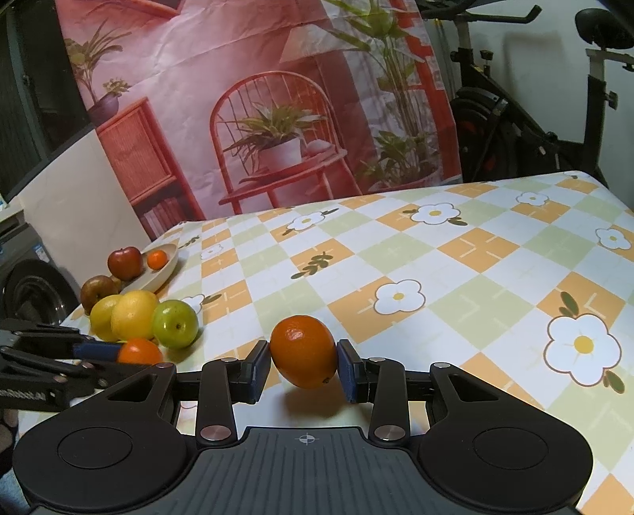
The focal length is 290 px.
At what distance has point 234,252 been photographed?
411 mm

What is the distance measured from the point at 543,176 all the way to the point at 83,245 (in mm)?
1592

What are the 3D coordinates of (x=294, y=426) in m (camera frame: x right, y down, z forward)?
(-0.006, 0.085, 0.153)

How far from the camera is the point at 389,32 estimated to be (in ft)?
2.523

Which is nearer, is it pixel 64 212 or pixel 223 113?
pixel 223 113

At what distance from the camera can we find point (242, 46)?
2.315ft

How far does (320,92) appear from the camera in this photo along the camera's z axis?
0.839 metres

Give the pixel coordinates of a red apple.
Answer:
(125, 262)

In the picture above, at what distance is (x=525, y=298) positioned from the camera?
159 millimetres

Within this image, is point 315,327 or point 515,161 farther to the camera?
point 515,161

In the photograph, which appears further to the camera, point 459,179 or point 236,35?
point 459,179

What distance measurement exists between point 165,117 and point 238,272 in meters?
0.725

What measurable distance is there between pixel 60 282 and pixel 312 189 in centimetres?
120.6

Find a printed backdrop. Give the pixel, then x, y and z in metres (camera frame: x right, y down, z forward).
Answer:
(258, 99), at (-0.145, -0.560, 0.805)

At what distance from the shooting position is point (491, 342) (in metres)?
0.147

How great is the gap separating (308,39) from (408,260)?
0.914m

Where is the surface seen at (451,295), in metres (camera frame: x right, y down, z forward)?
(0.105, 0.013, 0.192)

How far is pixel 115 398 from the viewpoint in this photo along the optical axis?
0.066 m

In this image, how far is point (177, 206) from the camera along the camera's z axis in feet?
2.908
